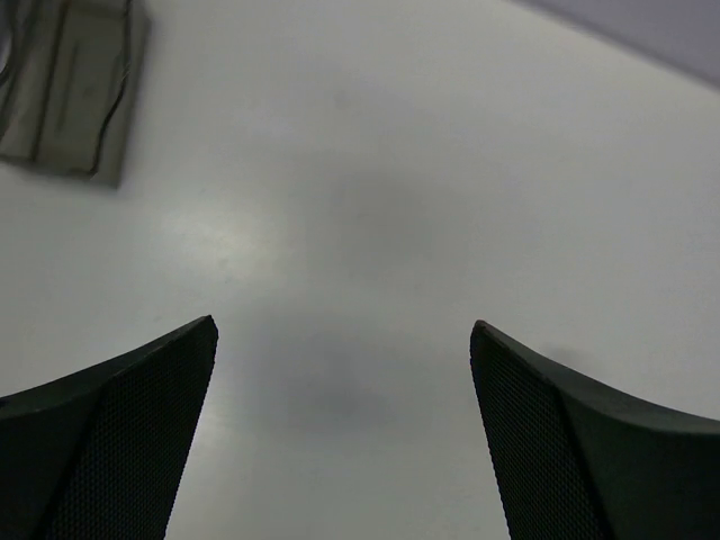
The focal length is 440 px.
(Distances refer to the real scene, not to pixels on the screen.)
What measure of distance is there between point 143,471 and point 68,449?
3.0cm

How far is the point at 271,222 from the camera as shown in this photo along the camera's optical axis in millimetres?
401

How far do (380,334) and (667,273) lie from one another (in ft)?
1.120

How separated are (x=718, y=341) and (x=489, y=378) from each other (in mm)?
538

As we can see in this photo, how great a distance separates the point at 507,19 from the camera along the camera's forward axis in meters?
0.464

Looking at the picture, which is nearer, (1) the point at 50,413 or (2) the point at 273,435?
(1) the point at 50,413

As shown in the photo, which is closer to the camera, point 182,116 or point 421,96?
point 182,116

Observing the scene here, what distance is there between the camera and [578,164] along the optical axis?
1.555 ft

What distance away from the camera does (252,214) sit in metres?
0.398

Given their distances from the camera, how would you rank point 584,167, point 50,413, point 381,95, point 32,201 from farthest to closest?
1. point 584,167
2. point 381,95
3. point 32,201
4. point 50,413

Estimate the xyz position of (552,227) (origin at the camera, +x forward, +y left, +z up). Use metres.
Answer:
(0.463, -0.205, 0.048)

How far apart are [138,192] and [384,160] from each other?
22.4 cm

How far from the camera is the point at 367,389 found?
413 mm

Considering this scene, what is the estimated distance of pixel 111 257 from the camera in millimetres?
371

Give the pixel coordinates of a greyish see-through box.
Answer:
(68,90)

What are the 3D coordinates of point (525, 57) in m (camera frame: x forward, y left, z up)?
(0.467, -0.179, 0.230)

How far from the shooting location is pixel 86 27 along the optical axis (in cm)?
36.6

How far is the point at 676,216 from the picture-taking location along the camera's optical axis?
498 millimetres
